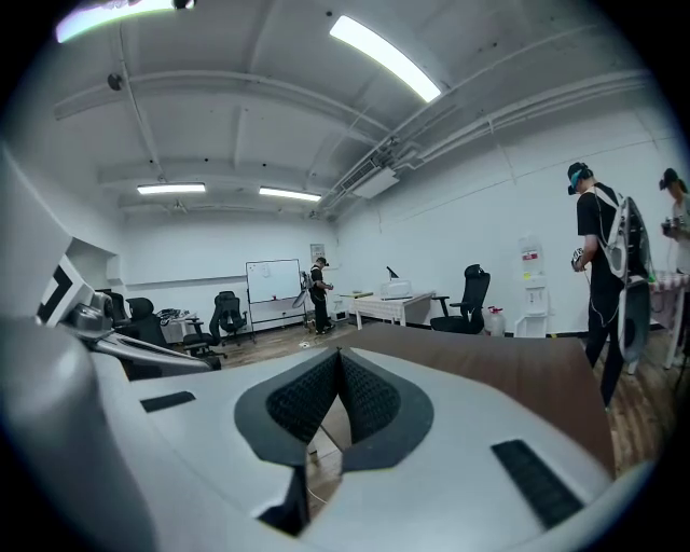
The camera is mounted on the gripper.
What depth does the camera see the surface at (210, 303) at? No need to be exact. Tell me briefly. Roughly 3.0 m from the viewpoint.
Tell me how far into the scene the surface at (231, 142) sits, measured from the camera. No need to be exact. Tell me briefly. The camera is 1.9 m from the surface at (231, 142).
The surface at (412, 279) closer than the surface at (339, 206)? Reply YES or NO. YES
